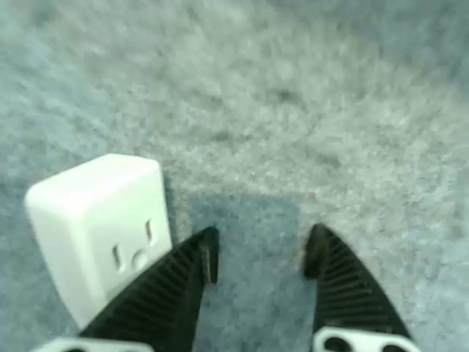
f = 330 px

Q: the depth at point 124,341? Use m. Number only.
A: 0.076
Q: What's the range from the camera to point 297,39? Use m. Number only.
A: 0.098
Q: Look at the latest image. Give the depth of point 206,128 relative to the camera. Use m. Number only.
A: 0.105
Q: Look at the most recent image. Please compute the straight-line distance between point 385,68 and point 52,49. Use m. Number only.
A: 0.099
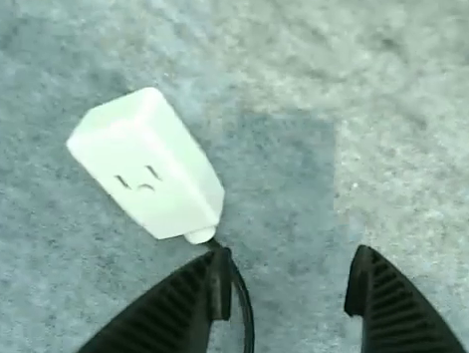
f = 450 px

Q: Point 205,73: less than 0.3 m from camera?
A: Yes
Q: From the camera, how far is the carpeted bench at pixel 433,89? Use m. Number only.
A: 0.138
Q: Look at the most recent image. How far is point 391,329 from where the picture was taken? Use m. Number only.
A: 0.092
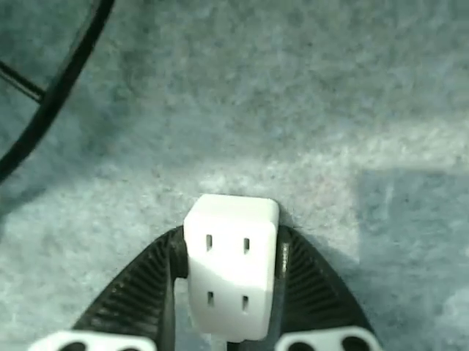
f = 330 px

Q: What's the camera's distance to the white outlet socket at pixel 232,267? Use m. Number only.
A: 0.106
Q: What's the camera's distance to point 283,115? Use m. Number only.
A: 0.110
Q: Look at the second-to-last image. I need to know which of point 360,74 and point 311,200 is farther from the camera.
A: point 311,200
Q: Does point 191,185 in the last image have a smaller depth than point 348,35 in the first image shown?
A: No
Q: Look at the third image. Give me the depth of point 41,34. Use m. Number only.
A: 0.109
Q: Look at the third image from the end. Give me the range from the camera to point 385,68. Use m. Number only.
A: 0.102
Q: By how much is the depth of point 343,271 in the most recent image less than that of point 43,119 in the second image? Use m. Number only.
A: 0.037
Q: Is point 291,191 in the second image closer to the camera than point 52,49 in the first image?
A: No
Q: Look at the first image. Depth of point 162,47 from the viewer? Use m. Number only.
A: 0.097
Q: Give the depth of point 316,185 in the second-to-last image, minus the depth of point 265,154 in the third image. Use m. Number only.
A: 0.046
